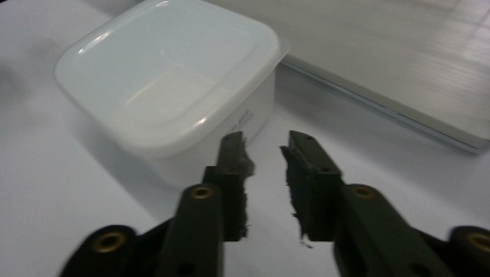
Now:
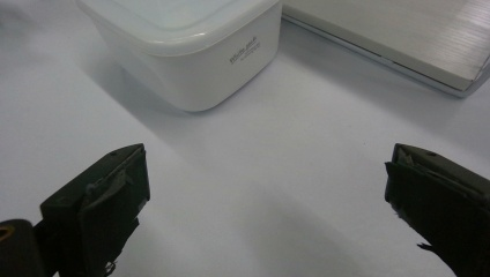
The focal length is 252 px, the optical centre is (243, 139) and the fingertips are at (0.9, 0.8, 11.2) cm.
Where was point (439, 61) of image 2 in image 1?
[449, 115]
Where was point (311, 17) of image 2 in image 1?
[309, 65]
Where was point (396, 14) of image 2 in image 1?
[399, 56]
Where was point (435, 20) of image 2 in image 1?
[441, 62]
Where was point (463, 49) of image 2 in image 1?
[475, 98]
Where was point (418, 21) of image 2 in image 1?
[423, 64]
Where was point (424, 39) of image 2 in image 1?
[431, 88]
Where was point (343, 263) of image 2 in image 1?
out of view
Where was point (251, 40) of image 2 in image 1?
[243, 114]
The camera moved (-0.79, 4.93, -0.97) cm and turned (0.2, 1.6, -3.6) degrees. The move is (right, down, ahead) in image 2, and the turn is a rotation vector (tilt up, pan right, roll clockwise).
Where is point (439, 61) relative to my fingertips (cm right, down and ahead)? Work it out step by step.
Match in image 1: (449, 115)
Lens distortion: small
With the camera's turn undone = (449, 115) rotated by (-0.2, -1.6, 3.6) degrees = (439, 129)
Disparity in y = 129 - 61 = 68 px
Pixels from centre = 129 - 139 = -10 px
Depth = (focal length · move down - pixels from centre · move ahead) / disparity = (252 · 4.93 - (-10) · (-0.97)) / 68 = (1242.36 - 9.7) / 68 = 1232.66 / 68 = 18.1 cm
Right of the camera ≈ 14.3 cm
Down from the camera ≈ -5.6 cm
Offset = (right, down, depth) - fingertips = (14.3, -5.6, 18.1) - (0.9, 0.8, 11.2) = (13.4, -6.4, 6.9) cm
Would closing now pinch that exact spot? no
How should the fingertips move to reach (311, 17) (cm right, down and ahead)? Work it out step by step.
Match in image 1: (309, 65)
Lens distortion: small
With the camera's turn undone = (309, 65) rotated by (-0.2, -1.6, 3.6) degrees = (306, 71)
Disparity in y = 71 - 17 = 54 px
Pixels from centre = 71 - 139 = -68 px
Depth = (focal length · move down - pixels from centre · move ahead) / disparity = (252 · 4.93 - (-68) · (-0.97)) / 54 = (1242.36 - 65.96) / 54 = 1176.4 / 54 = 21.8 cm
Right of the camera = (x - centre x) · depth / focal length = (311 - 243) · 21.8 / 252 = 5.9 cm
Down from the camera = (y - centre y) · depth / focal length = (17 - 139) · 21.8 / 252 = -10.6 cm
Offset = (right, down, depth) - fingertips = (5.9, -10.6, 21.8) - (0.9, 0.8, 11.2) = (5.0, -11.4, 10.6) cm
Would closing now pinch that exact spot? no
